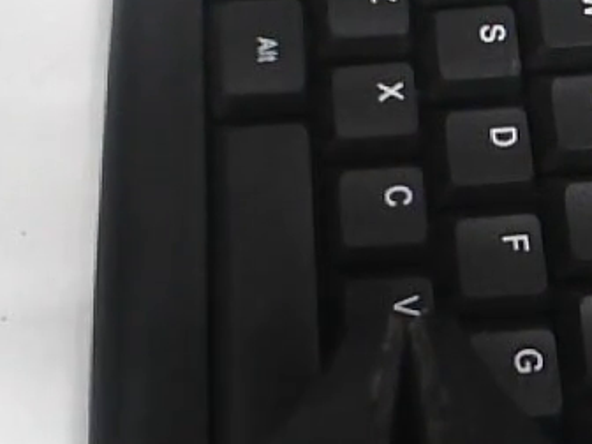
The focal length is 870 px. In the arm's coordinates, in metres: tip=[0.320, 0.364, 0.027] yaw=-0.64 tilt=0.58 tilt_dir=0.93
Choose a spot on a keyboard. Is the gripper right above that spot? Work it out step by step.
Keyboard: at (532, 64)
Going straight down, the gripper lands at: (400, 416)
Gap right in the picture ≈ 0.023 m
Gap up in the picture ≈ 0.061 m
Picture right, in the arm's axes = (cos(yaw), sin(yaw)) = (cos(-0.64), sin(-0.64)) = (0.802, -0.597)
Picture up, in the arm's axes = (-sin(yaw), cos(yaw)) = (0.597, 0.802)
Move = gap right × picture right + gap up × picture up = 0.023 × (0.802, -0.597) + 0.061 × (0.597, 0.802) = (0.055, 0.035) m
Goal = tip + move = (0.320, 0.364) + (0.055, 0.035) = (0.375, 0.399) m
Distance to move = √(0.055² + 0.035²) = 0.065 m
Lined up (within 0.02 m)? 0.065 ≥ 0.02, so no
